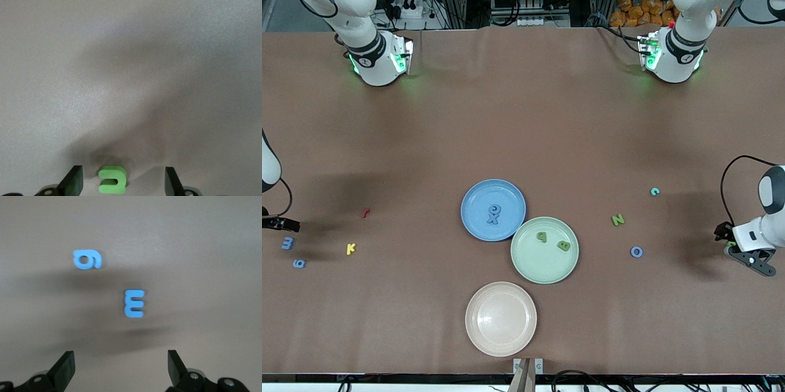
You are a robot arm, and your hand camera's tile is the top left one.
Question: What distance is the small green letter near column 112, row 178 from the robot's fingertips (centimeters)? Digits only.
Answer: 1.1

